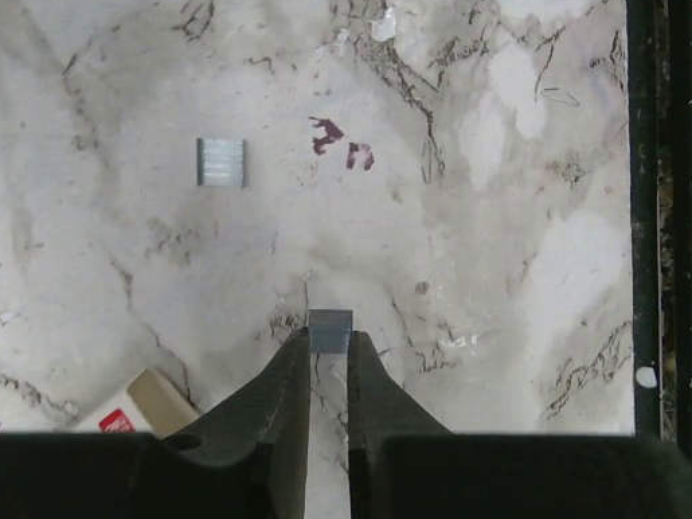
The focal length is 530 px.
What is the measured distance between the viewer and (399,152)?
156mm

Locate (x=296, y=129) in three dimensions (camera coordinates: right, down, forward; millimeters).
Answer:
(-14, -37, 152)

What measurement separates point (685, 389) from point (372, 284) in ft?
0.399

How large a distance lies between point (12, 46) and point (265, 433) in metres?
0.128

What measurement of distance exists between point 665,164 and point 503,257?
0.209 feet

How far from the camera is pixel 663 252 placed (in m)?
0.180

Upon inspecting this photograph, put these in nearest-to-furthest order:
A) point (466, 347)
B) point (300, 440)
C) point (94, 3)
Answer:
1. point (300, 440)
2. point (94, 3)
3. point (466, 347)

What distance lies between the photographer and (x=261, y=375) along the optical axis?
0.355 ft

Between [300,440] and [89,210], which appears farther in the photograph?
[89,210]

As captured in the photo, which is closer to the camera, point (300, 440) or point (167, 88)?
point (300, 440)

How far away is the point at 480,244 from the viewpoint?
0.163 meters

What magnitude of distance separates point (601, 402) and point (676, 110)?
0.323 ft

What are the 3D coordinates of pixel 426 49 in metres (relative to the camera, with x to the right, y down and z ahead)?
(0.023, -0.060, 0.151)

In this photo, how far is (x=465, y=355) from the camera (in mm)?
169

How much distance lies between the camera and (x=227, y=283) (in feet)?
0.518

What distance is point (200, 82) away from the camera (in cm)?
14.7

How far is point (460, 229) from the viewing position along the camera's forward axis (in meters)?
0.162

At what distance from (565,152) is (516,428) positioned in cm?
9.2

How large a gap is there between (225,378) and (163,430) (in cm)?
2.7

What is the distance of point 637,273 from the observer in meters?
0.184

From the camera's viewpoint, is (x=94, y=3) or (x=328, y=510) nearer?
(x=94, y=3)

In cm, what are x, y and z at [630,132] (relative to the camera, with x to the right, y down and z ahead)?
(9.3, -4.1, 17.0)

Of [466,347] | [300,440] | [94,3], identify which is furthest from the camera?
[466,347]
